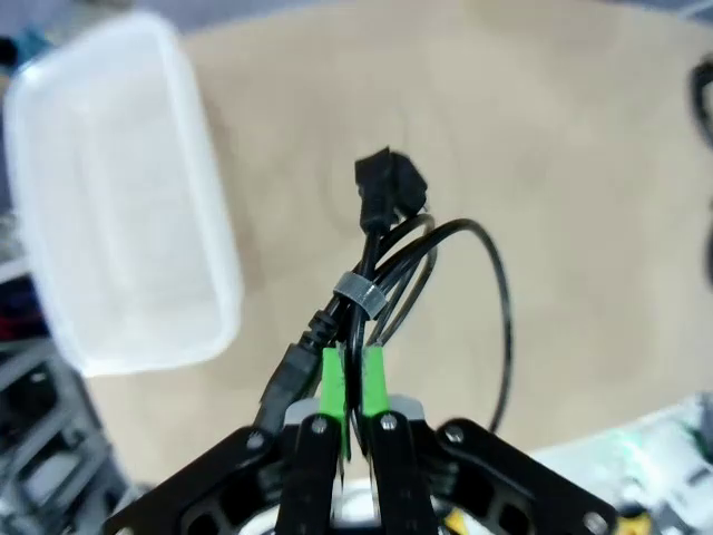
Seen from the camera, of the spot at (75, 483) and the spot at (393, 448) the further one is the spot at (75, 483).
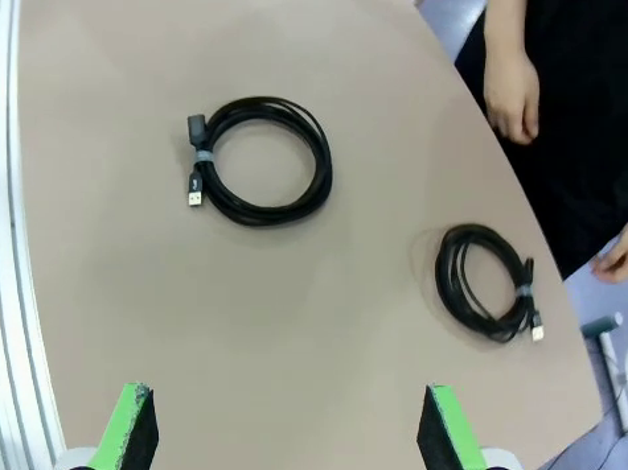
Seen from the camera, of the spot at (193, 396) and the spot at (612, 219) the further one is the spot at (612, 219).
